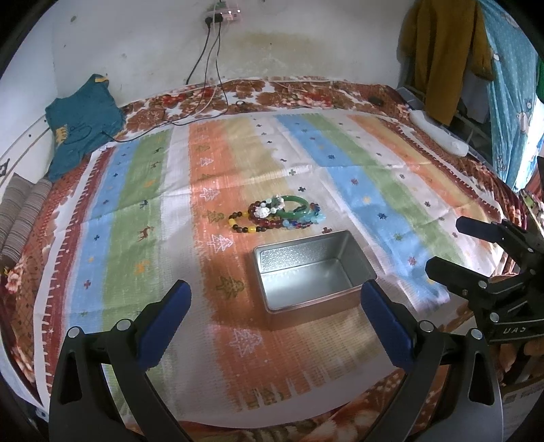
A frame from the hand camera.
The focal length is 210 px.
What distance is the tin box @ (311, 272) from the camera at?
310 mm
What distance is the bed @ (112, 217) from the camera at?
356 mm
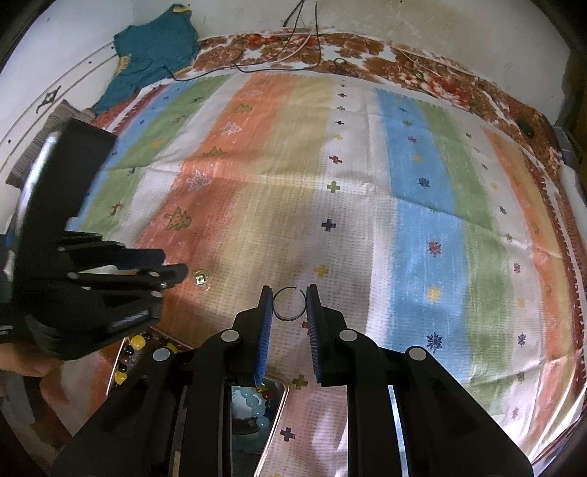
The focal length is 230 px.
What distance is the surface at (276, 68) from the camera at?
499 mm
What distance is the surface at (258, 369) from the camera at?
70 mm
